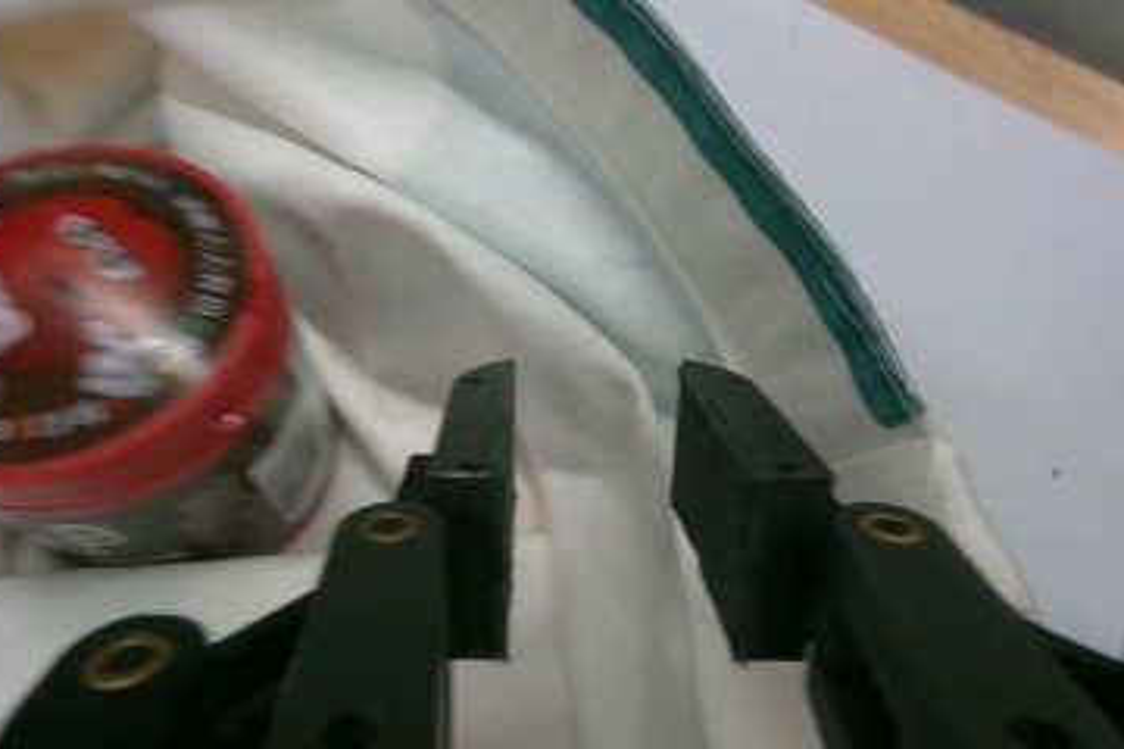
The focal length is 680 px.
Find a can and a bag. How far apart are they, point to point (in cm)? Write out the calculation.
Can: at (101, 397), depth ≈ 9.7 cm
Bag: at (522, 204), depth ≈ 14.7 cm
Difference across the image ≈ 7.2 cm
Depth difference = 14.7 − 9.7 = 5.0 cm
Total distance = √(difference across the image² + depth difference²) = √(7.2² + 5.0²) = 8.8 cm
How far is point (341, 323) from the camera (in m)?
0.167
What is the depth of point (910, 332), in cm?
21.3
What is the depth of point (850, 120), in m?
0.262
